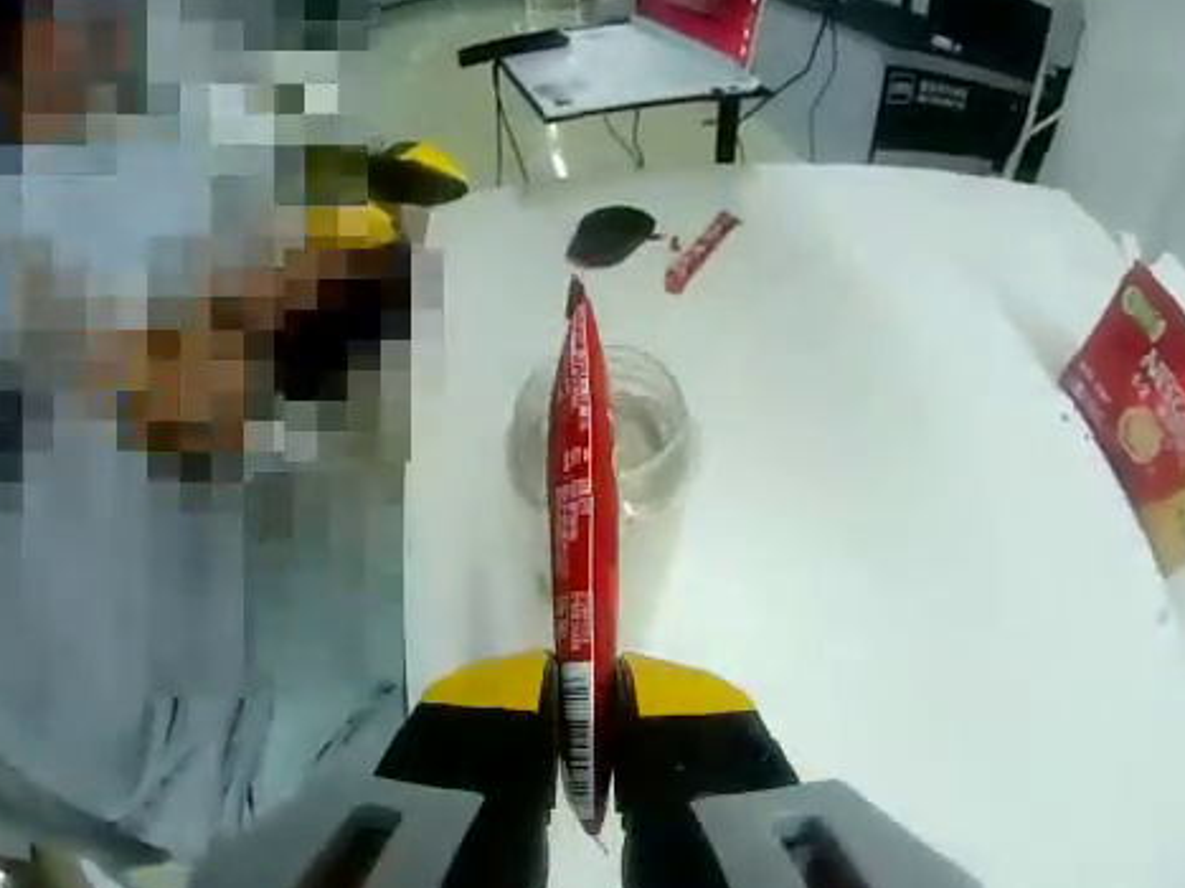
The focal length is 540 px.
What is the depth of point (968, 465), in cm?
34.9
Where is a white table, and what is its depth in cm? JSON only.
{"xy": [889, 584], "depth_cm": 30.0}
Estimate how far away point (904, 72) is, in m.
1.54
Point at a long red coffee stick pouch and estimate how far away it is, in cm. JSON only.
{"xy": [582, 483], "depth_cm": 12.2}
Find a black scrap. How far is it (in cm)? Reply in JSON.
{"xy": [610, 234], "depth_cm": 51.7}
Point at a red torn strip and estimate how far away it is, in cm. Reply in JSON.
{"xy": [701, 249], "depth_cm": 52.0}
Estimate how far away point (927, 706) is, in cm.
24.5
